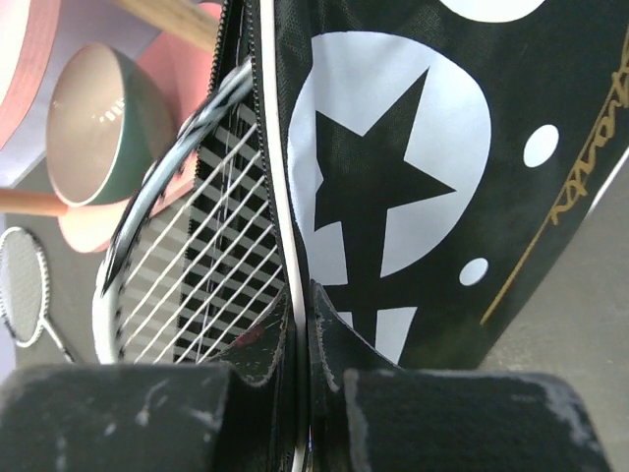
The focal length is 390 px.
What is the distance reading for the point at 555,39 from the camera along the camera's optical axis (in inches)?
6.60

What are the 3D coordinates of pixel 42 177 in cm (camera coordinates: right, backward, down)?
(-47.1, -66.0, -10.7)

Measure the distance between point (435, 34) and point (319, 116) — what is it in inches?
2.21

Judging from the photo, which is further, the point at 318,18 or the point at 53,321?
the point at 53,321

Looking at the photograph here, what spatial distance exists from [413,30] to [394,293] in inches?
4.60

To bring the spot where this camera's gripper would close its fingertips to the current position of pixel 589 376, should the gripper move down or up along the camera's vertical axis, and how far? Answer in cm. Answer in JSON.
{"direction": "down", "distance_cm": 5.8}

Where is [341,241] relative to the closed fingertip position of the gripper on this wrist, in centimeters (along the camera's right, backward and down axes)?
(1.5, -1.5, -1.9)

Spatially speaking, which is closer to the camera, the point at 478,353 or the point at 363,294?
the point at 363,294

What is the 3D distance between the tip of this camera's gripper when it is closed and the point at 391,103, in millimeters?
80

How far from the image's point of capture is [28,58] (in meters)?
0.22

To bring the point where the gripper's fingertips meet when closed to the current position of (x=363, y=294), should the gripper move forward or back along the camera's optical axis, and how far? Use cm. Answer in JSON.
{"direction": "forward", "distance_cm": 3.4}

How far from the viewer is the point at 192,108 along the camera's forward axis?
1.261 ft

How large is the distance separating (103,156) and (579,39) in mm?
390

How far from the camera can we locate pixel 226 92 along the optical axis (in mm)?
119

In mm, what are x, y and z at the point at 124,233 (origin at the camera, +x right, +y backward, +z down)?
(-58, -116, -2)

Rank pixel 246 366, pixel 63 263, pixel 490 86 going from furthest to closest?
pixel 63 263 → pixel 490 86 → pixel 246 366

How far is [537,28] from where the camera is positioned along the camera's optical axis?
0.16 meters

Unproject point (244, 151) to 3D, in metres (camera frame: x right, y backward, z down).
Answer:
(-0.024, -0.129, -0.029)

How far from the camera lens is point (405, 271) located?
0.626ft

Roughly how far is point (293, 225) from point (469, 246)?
12.4 cm

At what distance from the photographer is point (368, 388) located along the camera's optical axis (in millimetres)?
33

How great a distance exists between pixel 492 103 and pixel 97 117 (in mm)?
371

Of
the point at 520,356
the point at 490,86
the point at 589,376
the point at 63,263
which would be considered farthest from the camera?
the point at 63,263

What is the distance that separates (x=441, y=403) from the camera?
0.107ft

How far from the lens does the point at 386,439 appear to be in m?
0.03

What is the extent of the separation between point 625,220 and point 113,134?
418 mm

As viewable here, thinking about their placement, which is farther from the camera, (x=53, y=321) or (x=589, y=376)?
(x=53, y=321)
